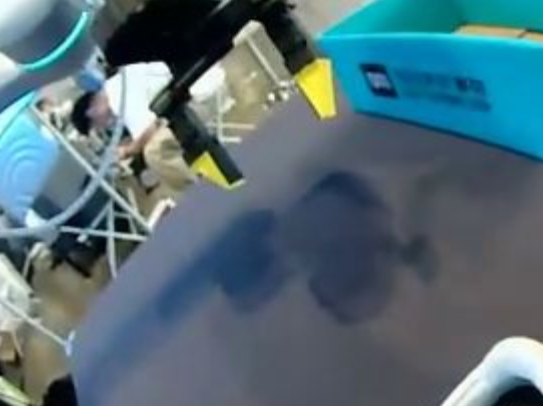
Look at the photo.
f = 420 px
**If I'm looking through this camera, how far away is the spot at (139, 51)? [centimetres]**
26.1 centimetres.

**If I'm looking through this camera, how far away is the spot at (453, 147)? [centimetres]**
47.0 centimetres.

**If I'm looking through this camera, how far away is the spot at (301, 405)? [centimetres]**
34.7 centimetres.

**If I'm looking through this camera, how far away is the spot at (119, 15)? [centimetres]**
22.7 centimetres.

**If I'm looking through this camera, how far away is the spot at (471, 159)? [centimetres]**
43.7 centimetres.

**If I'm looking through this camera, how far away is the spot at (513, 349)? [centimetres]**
16.8 centimetres.

